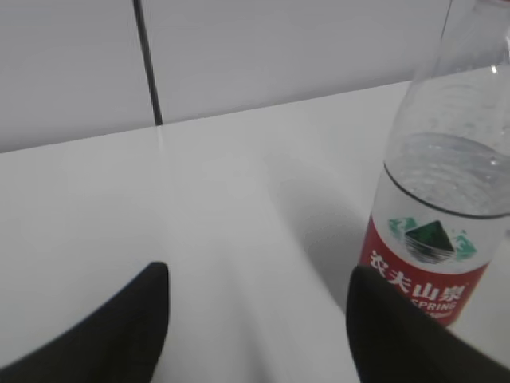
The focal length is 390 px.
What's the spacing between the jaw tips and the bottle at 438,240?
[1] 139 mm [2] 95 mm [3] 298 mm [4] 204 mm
2
